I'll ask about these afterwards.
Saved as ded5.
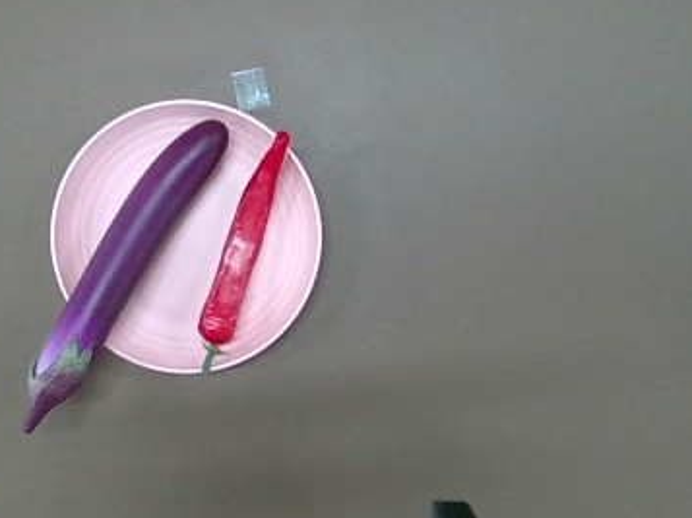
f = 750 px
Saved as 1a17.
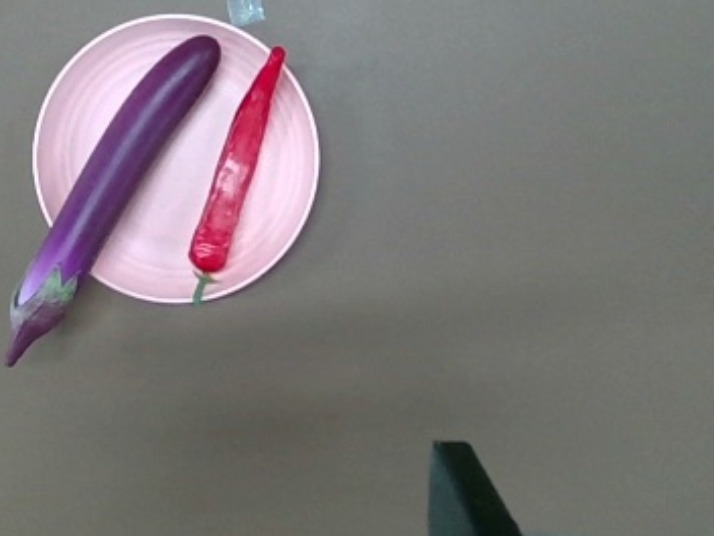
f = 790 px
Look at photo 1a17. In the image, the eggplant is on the left.
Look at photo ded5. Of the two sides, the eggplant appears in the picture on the left.
